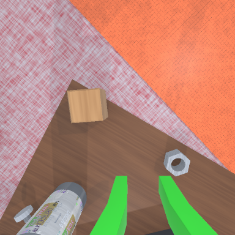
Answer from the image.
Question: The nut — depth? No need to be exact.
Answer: 163 mm

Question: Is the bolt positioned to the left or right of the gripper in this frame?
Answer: left

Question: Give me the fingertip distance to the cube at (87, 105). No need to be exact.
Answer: 86 mm

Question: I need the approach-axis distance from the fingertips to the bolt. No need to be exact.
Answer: 51 mm

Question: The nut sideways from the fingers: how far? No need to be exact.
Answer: 50 mm right

